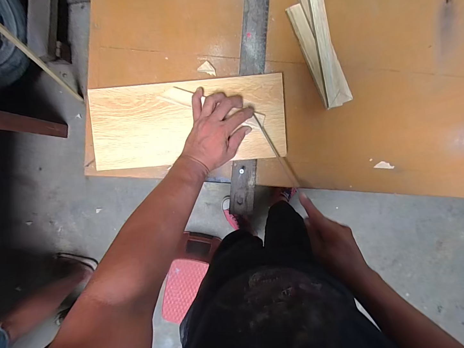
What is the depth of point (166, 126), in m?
0.441
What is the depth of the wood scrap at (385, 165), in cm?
48.4
